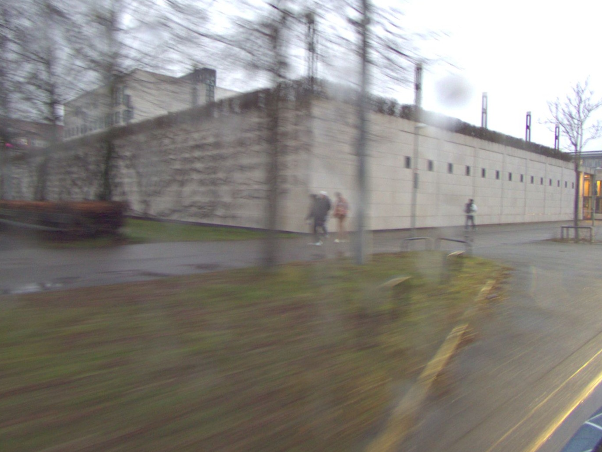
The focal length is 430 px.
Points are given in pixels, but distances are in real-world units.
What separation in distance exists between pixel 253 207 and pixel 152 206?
9.98 metres

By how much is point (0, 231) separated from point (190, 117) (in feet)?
42.0

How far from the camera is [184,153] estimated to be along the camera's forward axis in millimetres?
24161

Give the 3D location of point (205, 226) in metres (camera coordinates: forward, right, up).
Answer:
(21.39, -4.80, -0.02)

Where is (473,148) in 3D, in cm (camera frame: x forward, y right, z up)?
(2827, 1058, 466)

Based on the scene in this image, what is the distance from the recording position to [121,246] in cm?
1116

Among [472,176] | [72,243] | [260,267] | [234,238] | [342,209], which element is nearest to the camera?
[260,267]

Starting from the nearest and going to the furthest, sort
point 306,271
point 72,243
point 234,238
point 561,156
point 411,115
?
point 306,271 → point 72,243 → point 234,238 → point 411,115 → point 561,156

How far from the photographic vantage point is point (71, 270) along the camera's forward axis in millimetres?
7800

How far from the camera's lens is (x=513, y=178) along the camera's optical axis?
3346 centimetres

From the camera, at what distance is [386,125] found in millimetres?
21296

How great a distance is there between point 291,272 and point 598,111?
752 inches

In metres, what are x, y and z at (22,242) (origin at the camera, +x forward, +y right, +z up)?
(10.98, -7.51, -0.45)

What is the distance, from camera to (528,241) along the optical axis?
1851cm

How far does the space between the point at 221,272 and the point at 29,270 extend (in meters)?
3.57

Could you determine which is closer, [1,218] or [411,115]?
[1,218]

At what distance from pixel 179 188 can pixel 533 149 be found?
96.0 ft

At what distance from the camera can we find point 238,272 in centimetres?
770

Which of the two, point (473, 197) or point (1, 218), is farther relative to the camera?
point (473, 197)

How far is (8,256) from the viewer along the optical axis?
873cm

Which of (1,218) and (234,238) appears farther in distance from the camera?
(1,218)

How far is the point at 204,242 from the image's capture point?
12996 mm

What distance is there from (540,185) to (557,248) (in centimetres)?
2469
